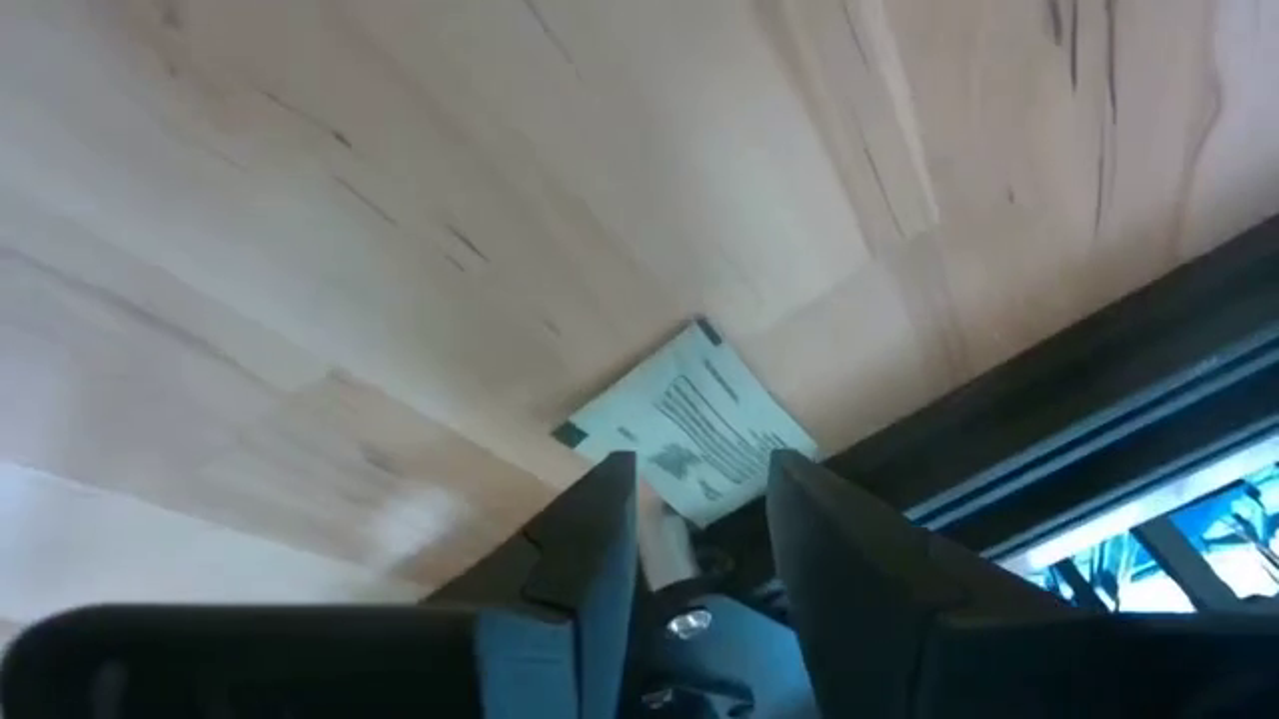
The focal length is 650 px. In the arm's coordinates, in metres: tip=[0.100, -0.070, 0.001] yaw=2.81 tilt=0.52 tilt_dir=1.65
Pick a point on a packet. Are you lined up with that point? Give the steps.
Packet: at (698, 408)
Going straight down, the gripper lands at: (679, 395)
Error right in the image ≈ 0.004 m
Error up in the image ≈ -0.005 m
Image right, in the arm's axes = (cos(yaw), sin(yaw)) = (cos(2.81), sin(2.81)) = (-0.946, 0.326)
Image up, in the arm's axes = (-sin(yaw), cos(yaw)) = (-0.326, -0.946)
Move = error right * image right + error up * image up = 0.004 * (-0.946, 0.326) + (-0.005) * (-0.326, -0.946) = (-0.002, 0.006) m
New position = tip + move = (0.100, -0.070) + (-0.002, 0.006) = (0.098, -0.064) m
Length of the move = sqrt((-0.002)^2 + 0.006^2) = 0.006 m
Lined up (within 0.02 m)? 0.006 < 0.02, so yes
